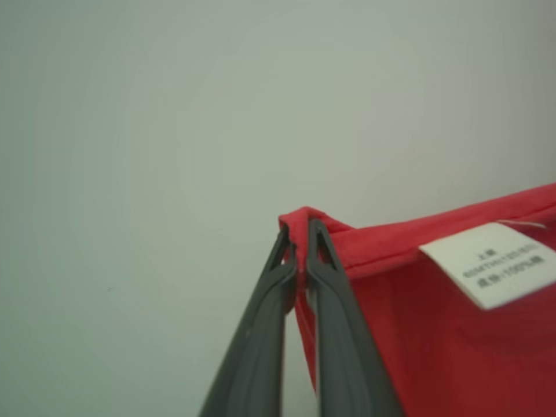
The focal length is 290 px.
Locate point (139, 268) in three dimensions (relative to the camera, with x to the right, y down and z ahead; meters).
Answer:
(-0.191, 0.083, 0.403)

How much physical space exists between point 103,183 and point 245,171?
0.19 metres

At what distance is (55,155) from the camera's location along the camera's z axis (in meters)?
0.38

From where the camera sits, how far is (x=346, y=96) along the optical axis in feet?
1.40

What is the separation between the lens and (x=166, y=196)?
0.41 metres

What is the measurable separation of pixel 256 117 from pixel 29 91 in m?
0.31

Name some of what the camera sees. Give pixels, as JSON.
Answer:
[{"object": "white care label", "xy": [500, 263]}, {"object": "garment", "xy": [506, 336]}]

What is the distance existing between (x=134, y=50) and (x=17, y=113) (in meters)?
0.17

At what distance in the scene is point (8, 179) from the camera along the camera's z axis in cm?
37.6

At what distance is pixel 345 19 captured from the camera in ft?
1.40

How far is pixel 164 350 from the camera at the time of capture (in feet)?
1.34

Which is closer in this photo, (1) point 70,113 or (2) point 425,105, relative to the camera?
(1) point 70,113

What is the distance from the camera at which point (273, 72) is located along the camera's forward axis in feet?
1.36

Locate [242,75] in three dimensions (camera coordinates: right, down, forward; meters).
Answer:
(-0.052, -0.195, 0.410)

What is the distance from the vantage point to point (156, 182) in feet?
1.32

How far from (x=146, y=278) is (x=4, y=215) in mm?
199
